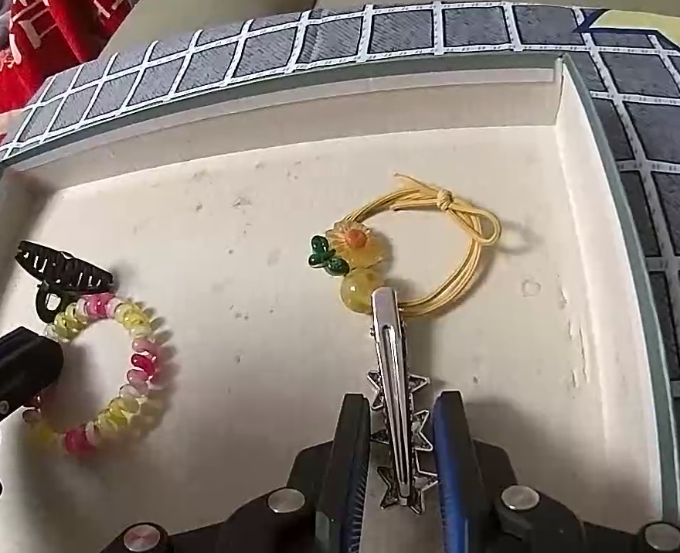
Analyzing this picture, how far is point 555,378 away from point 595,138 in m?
0.07

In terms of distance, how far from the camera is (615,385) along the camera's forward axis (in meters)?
0.11

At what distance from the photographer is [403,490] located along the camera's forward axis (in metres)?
0.12

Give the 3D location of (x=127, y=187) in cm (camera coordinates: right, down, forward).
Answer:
(-10.4, -4.3, 21.3)

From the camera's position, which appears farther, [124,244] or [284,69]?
[284,69]

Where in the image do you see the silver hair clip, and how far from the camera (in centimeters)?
[399, 404], 12.4 centimeters

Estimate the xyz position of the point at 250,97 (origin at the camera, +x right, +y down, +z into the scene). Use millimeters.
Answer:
(-37, -71, 177)

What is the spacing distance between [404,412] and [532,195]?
0.09 meters

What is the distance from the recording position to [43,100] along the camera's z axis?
316 millimetres

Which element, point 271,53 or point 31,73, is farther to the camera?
point 31,73

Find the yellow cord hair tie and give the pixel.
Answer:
(456, 241)

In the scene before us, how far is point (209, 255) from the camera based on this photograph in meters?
0.18

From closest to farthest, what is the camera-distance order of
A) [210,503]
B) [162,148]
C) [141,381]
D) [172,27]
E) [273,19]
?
1. [210,503]
2. [141,381]
3. [162,148]
4. [273,19]
5. [172,27]

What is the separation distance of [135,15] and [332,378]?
1.770 feet

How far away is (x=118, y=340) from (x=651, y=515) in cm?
18.0

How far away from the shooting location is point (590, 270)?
5.22 inches

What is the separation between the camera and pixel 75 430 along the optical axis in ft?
0.49

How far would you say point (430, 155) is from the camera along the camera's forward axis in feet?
0.57

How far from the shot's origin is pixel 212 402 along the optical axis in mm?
146
